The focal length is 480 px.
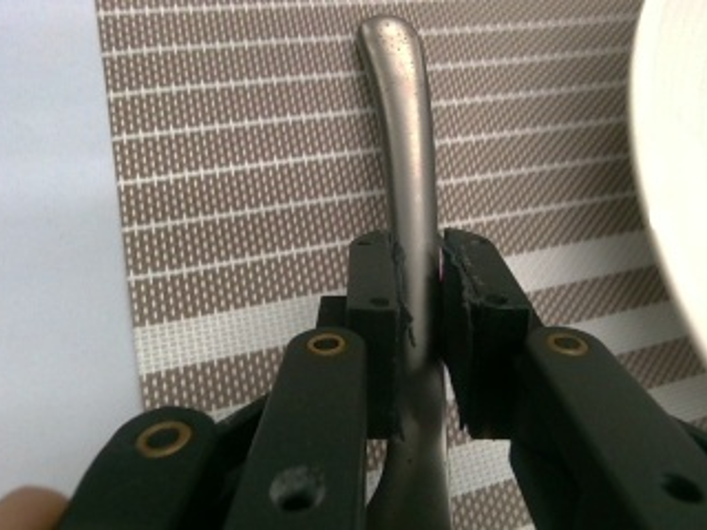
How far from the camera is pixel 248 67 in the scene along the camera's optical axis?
14.1 cm

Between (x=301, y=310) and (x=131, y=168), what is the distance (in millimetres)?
59

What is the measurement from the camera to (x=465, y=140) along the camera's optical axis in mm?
144

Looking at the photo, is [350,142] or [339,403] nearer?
[339,403]

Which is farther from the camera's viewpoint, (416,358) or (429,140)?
(429,140)

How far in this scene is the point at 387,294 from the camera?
0.258ft

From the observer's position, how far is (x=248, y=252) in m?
0.127

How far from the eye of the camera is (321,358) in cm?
6.9

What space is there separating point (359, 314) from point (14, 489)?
0.092 meters

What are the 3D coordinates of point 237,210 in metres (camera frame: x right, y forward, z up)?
(-0.031, 0.129, 0.014)

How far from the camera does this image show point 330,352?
0.233 ft

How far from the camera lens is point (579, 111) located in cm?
15.3

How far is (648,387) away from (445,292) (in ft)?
0.264

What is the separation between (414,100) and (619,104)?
0.264 ft

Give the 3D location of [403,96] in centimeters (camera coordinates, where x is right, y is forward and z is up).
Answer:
(1.3, 12.3, 4.4)

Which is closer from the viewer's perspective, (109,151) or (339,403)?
(339,403)

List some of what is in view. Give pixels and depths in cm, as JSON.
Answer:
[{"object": "metal utensil handle", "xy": [407, 142], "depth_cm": 12.1}]

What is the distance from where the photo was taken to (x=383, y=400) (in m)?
0.078
